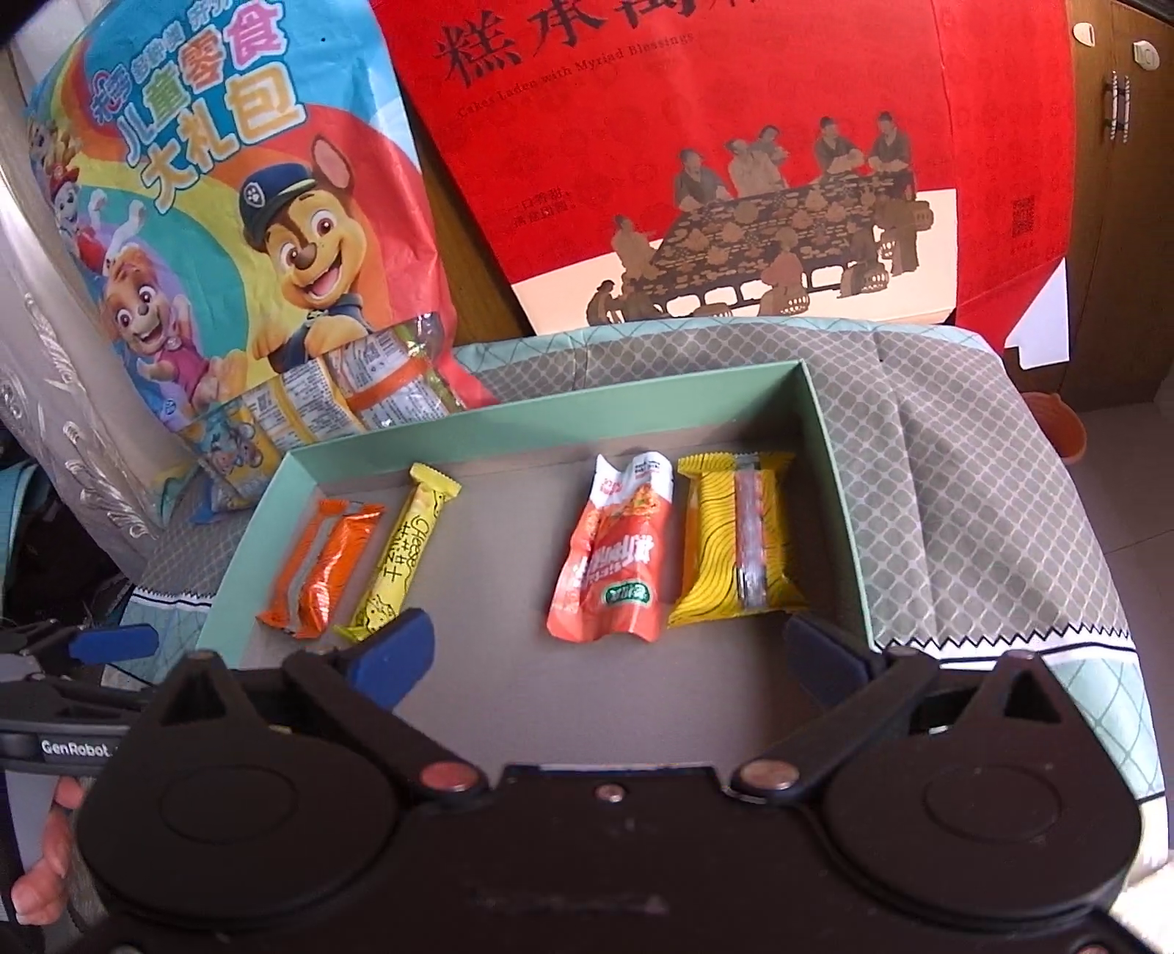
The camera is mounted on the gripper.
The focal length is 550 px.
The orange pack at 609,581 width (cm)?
5.1
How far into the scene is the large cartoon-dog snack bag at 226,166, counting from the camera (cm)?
27.3
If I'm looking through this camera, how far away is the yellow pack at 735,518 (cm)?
27.2
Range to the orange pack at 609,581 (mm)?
277
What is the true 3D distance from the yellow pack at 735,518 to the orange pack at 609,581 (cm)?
7.2
